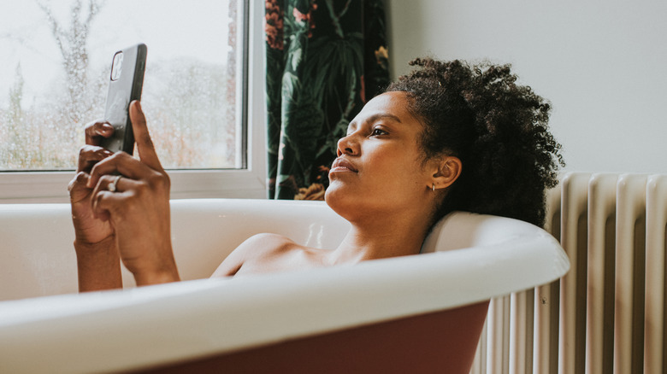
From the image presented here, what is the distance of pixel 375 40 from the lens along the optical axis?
1.78m

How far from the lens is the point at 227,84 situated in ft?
5.94

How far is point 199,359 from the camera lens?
358mm

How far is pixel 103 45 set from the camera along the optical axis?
1.51 meters

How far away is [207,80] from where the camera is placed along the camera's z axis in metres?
1.76

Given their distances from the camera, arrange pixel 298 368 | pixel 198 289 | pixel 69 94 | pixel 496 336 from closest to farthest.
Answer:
pixel 198 289, pixel 298 368, pixel 496 336, pixel 69 94

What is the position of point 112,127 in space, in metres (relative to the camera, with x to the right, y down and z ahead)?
(-0.35, -0.09, 0.73)

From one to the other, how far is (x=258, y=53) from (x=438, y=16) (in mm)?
678

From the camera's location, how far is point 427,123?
97 cm

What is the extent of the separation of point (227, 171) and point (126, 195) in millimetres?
1101

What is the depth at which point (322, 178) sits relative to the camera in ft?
5.36

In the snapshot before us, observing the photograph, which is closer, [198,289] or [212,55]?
[198,289]

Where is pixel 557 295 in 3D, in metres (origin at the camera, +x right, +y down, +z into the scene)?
(0.51, 0.24, 1.05)

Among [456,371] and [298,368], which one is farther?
[456,371]

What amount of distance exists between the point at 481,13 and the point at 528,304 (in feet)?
2.96

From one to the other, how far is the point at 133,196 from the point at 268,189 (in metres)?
0.97

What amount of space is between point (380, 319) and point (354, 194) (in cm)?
53

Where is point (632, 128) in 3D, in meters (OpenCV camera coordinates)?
(0.69, -0.14, 1.08)

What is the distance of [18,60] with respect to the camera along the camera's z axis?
1367 millimetres

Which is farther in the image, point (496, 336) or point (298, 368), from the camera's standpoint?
point (496, 336)

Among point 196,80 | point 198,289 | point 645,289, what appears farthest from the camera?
point 196,80

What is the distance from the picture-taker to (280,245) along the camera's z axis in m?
1.07

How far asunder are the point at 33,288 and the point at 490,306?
1.07 meters
